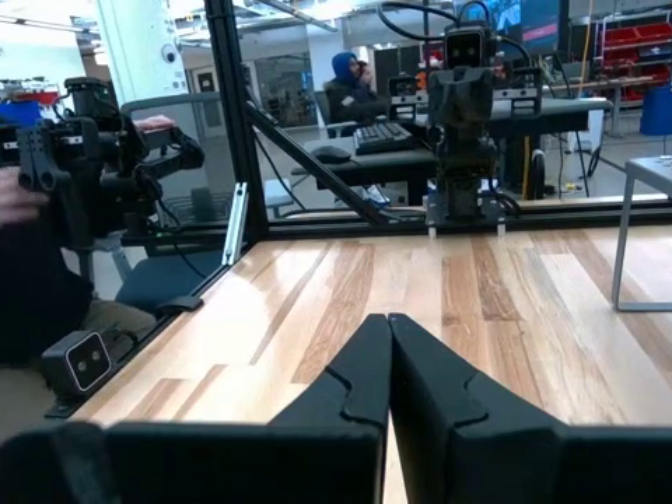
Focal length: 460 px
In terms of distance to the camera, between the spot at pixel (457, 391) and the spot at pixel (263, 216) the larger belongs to the spot at pixel (263, 216).
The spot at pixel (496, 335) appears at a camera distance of 0.442 meters.
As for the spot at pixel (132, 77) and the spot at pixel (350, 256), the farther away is the spot at pixel (132, 77).
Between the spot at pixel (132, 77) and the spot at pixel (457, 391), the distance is 4.361 meters.
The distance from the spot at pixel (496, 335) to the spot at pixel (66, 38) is 5.593 meters.
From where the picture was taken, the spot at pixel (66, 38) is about 4.659 meters away.
